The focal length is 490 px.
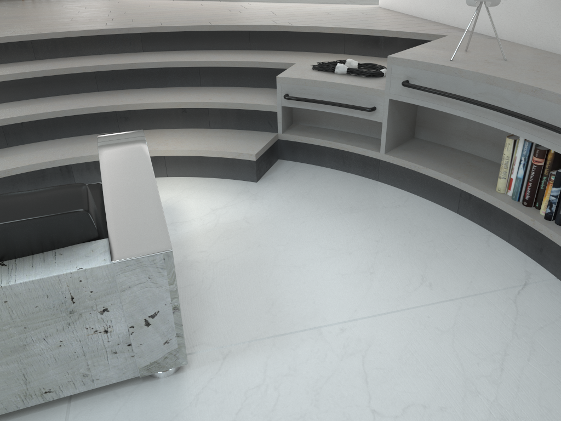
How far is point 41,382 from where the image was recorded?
1.36 meters

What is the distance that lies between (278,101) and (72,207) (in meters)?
1.89

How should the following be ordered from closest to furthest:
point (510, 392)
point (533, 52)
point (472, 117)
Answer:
point (510, 392) → point (472, 117) → point (533, 52)

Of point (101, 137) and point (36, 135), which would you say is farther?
point (36, 135)

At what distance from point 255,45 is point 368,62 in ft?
2.84

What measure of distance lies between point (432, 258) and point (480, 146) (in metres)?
0.83

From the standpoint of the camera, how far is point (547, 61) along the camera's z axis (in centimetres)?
223

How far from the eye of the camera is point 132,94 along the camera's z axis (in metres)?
3.16

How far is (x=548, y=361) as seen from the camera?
5.11 ft

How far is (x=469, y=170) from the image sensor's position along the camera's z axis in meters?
2.43

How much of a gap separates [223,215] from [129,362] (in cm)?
108

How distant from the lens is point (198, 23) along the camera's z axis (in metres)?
3.53

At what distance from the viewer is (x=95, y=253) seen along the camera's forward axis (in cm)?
121

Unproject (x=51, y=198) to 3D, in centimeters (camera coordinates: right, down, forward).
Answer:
(-53, 1, 113)

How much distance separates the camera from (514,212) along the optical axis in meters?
2.09

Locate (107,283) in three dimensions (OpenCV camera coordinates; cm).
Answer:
(-44, 22, 123)

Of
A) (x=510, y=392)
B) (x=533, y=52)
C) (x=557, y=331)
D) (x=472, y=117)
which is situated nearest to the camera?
(x=510, y=392)

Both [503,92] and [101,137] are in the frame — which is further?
[503,92]

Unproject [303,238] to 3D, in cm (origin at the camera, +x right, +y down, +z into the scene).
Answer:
(10, 19, 224)

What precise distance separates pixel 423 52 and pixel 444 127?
0.45 metres

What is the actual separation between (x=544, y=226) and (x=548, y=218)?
0.05 metres

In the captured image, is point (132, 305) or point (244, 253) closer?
point (132, 305)

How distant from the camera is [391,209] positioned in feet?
8.06
